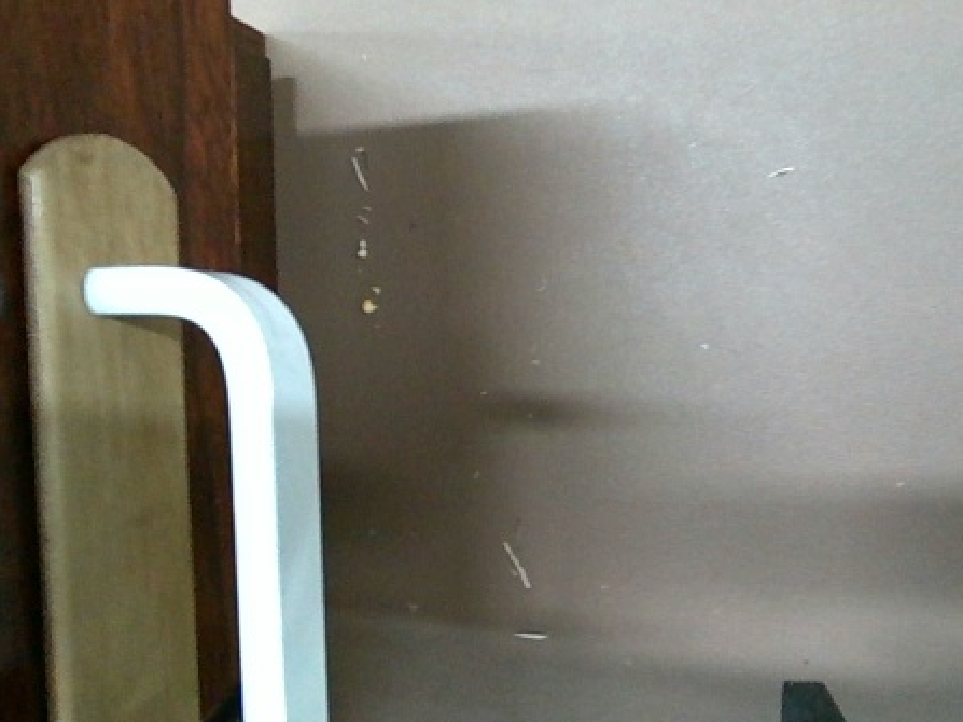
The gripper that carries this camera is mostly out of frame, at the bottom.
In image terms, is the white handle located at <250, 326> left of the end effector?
yes
